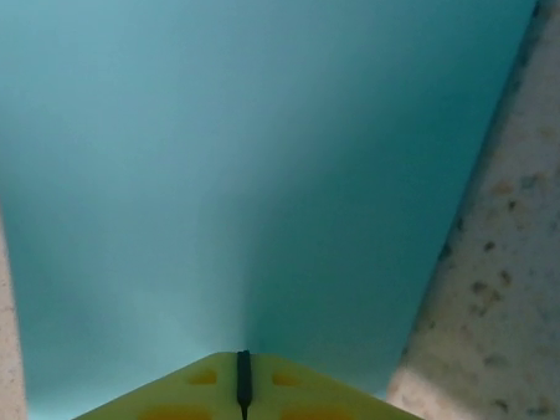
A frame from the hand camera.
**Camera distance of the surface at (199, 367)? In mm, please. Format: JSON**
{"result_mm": 82}

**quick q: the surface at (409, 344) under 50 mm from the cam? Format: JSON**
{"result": false}

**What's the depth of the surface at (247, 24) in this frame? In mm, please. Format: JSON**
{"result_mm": 86}

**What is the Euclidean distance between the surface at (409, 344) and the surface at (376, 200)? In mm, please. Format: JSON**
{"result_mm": 30}

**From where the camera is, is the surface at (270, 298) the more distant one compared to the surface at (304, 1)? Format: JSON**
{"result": true}

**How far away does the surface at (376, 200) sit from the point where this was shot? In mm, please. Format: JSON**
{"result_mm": 89}

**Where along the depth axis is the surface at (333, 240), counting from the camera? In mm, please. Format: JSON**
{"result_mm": 94}

